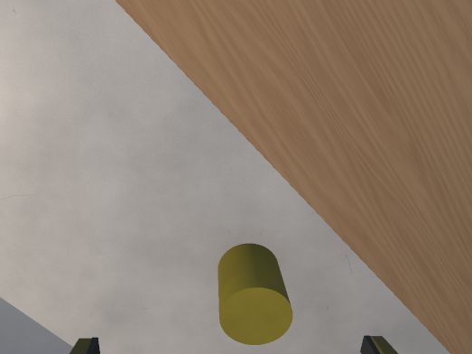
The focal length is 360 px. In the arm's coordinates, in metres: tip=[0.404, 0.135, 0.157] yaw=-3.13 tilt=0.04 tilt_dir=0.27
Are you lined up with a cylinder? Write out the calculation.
Cylinder: at (253, 295)
Going straight down, the gripper lands at: (220, 176)
Offset right in the image: about 0.019 m
Offset up in the image: about -0.055 m
Image right, in the arm's axes = (cos(yaw), sin(yaw)) = (cos(-3.13), sin(-3.13)) = (-1.000, -0.012)
Image up, in the arm's axes = (-sin(yaw), cos(yaw)) = (0.012, -1.000)
Move = offset right * image right + offset up * image up = 0.019 * (-1.000, -0.012) + (-0.055) * (0.012, -1.000) = (-0.020, 0.055) m
Target = tip + move = (0.404, 0.135) + (-0.020, 0.055) = (0.384, 0.190) m
Distance to move = sqrt((-0.020)^2 + 0.055^2) = 0.059 m
Lined up (within 0.02 m)? 0.059 >= 0.02, so no
